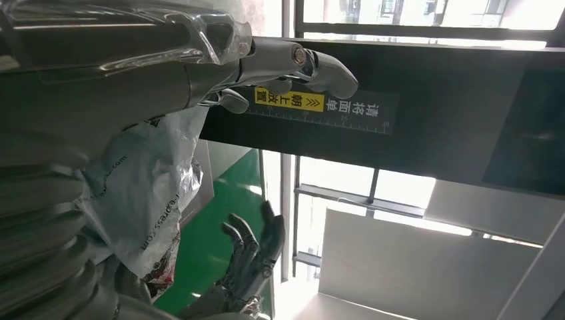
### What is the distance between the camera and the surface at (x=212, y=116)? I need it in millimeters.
Roughly 397 millimeters from the viewpoint.

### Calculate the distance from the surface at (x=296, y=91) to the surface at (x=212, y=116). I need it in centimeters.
It comes to 13.1 centimeters.

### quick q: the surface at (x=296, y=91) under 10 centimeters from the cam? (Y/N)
N.

